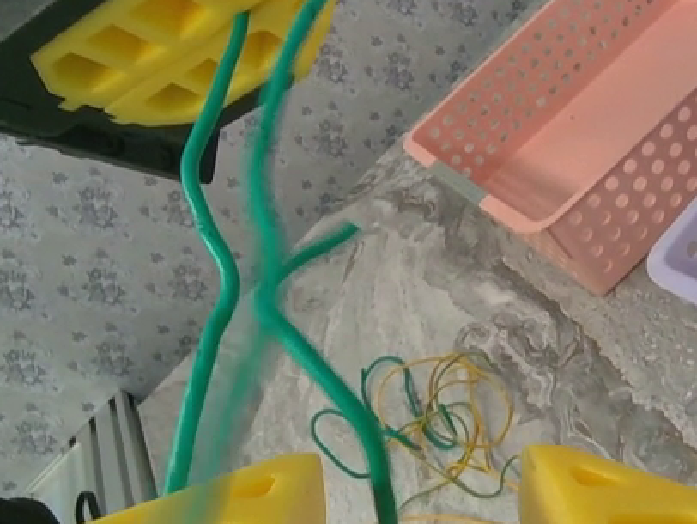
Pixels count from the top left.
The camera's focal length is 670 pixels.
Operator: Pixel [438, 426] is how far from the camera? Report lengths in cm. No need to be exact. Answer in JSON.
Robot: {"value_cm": 44}
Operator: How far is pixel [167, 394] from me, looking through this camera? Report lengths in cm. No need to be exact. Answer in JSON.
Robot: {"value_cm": 71}
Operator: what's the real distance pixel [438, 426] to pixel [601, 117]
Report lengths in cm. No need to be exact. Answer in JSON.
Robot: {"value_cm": 28}
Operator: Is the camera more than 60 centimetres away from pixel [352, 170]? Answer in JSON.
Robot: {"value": true}
